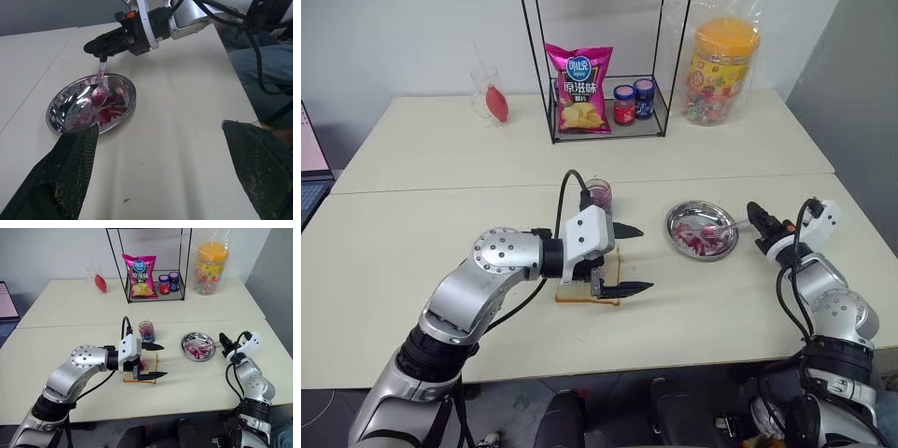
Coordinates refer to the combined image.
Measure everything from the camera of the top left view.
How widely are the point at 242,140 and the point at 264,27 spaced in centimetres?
21.7

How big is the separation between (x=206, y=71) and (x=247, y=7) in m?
0.12

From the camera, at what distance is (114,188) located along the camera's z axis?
0.20 meters

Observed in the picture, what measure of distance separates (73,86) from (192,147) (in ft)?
0.70

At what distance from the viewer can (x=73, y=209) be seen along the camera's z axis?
0.220 ft

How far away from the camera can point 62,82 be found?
0.36 metres

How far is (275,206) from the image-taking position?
0.203ft

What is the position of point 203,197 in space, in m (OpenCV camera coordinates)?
(0.058, 0.086, 0.179)

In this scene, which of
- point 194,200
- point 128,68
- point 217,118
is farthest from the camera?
point 128,68

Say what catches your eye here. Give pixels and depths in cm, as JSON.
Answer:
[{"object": "spoon", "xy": [99, 94], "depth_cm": 29.8}]

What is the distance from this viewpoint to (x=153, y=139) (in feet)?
0.77

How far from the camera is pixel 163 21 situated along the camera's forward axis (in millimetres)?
254

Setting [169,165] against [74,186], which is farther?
[169,165]

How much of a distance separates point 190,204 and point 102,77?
0.23m

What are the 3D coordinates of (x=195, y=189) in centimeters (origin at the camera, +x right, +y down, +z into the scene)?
(5.2, 8.0, 18.6)

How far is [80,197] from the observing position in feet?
0.24

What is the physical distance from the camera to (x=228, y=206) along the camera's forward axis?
0.560 feet

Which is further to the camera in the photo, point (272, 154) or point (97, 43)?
point (97, 43)
